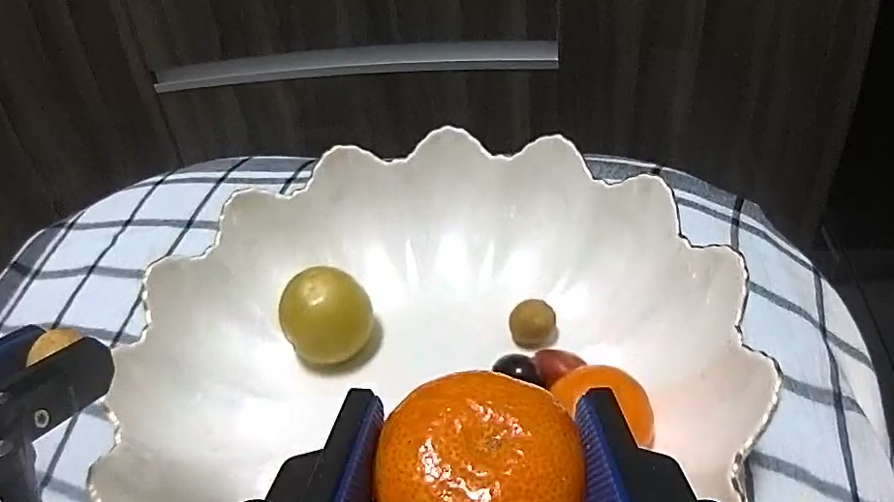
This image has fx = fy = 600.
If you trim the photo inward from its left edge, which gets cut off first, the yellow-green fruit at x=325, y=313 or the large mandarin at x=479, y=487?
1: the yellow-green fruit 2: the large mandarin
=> 1: the yellow-green fruit
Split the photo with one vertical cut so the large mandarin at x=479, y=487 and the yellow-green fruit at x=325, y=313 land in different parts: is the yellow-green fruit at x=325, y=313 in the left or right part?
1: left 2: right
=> 1: left
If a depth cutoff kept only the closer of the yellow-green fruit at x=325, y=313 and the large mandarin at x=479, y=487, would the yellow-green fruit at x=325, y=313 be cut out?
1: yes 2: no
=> 1: yes
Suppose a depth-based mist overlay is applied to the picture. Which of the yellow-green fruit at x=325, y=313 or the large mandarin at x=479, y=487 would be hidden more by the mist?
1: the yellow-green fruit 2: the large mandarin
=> 1: the yellow-green fruit
